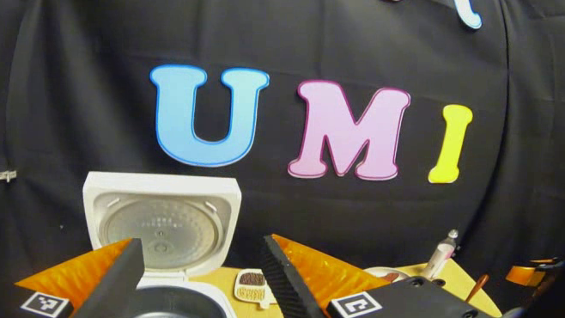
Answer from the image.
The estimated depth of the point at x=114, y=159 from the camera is 67 cm.
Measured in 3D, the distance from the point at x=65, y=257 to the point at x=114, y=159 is 50 cm.
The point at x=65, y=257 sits 70 cm from the camera.
